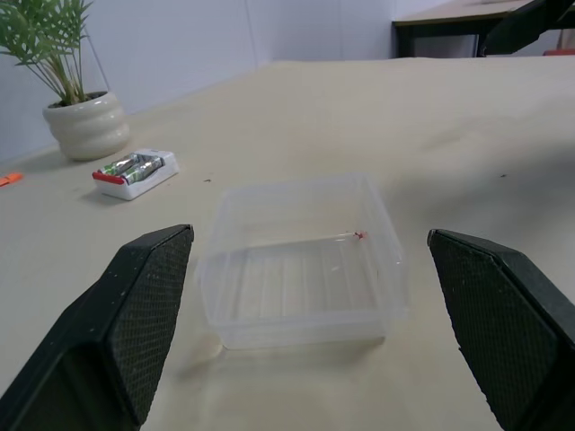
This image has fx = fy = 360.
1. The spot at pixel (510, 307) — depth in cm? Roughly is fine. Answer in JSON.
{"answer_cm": 7}
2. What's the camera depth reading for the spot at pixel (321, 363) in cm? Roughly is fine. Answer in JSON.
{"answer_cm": 16}
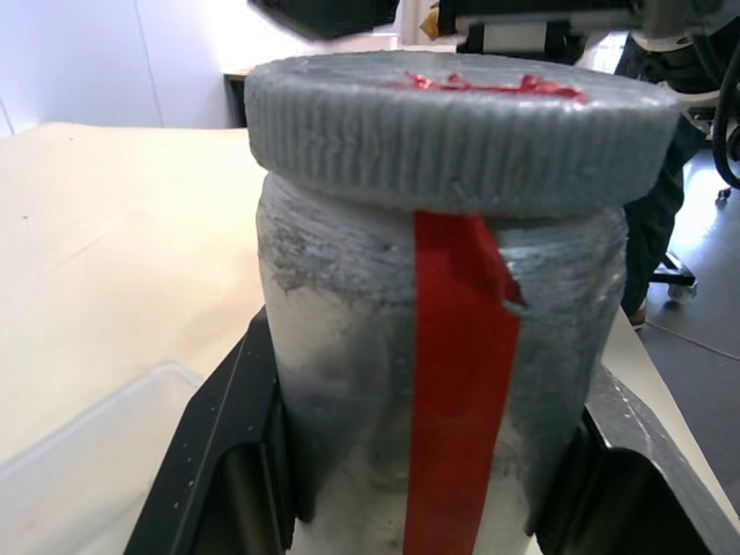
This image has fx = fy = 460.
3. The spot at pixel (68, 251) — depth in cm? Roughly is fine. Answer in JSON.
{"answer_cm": 34}
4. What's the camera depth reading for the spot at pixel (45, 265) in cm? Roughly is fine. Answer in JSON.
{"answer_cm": 32}
